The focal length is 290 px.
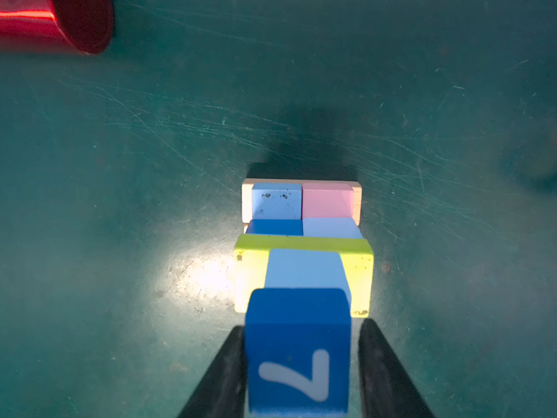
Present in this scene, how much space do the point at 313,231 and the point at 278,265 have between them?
0.131ft

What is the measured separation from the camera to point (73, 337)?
9.40 inches

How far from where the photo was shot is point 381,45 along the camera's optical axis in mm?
160

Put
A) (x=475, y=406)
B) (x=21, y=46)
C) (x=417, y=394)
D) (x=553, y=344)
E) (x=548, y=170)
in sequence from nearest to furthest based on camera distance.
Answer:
(x=417, y=394), (x=21, y=46), (x=548, y=170), (x=553, y=344), (x=475, y=406)

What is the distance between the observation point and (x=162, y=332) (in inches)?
9.17

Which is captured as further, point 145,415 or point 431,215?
point 145,415

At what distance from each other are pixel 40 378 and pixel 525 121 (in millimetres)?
395

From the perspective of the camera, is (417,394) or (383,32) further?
(383,32)

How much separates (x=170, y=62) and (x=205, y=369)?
0.694 ft

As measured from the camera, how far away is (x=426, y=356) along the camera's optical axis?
0.743ft

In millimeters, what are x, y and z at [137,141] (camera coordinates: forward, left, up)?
(188, 91, 42)

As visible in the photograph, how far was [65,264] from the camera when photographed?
21.9 cm

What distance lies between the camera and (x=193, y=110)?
0.179m

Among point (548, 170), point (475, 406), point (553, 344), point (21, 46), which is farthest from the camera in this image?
point (475, 406)

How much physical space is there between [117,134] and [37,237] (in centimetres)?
9.4

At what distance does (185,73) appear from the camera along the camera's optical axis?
0.567ft

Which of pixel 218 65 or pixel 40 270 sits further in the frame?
pixel 40 270

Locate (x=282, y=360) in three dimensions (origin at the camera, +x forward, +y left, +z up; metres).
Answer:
(0.075, -0.001, -0.035)

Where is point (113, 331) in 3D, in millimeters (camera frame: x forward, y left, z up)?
(235, 124, -84)

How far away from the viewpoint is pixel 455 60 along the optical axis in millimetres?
160

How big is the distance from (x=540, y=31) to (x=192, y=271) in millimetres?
267

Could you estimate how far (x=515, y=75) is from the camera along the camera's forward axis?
16.0 centimetres
